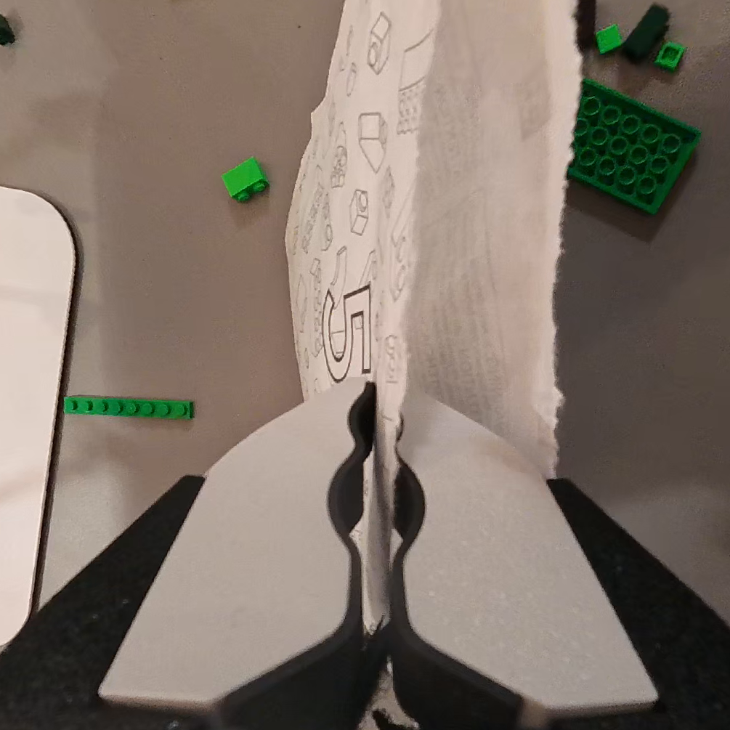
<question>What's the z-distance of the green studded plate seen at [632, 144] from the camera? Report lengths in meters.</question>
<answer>About 0.23 metres.</answer>
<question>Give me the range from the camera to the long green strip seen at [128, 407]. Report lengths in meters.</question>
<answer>About 0.27 metres.</answer>
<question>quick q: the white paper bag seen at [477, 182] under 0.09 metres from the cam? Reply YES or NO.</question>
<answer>NO.</answer>
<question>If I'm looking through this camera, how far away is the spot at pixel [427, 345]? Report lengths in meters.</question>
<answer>About 0.13 metres.</answer>
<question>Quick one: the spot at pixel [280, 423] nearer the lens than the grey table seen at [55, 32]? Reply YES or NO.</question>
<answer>YES.</answer>
